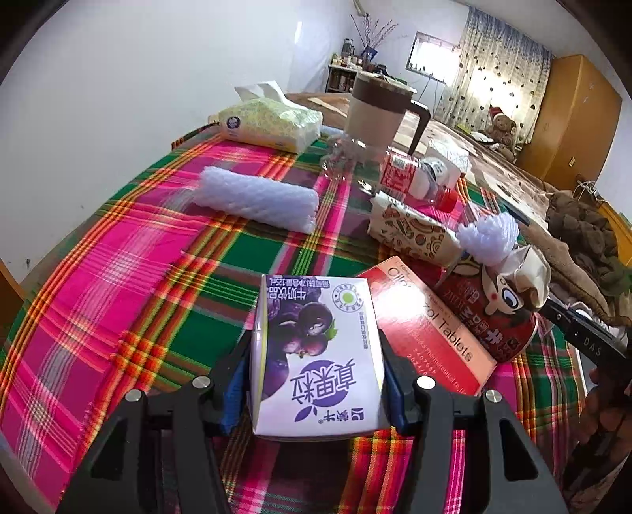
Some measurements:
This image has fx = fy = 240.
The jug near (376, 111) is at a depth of 26.5cm.
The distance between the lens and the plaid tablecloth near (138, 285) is 13.7cm.
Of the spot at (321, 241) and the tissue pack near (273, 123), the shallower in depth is the spot at (321, 241).
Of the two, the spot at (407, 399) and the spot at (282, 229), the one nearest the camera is the spot at (407, 399).
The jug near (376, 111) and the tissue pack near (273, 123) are 13.8cm apart.
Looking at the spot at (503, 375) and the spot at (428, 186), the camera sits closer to the spot at (503, 375).
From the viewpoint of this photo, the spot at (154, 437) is 5.4cm away.
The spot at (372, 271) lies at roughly 15.9cm from the camera.
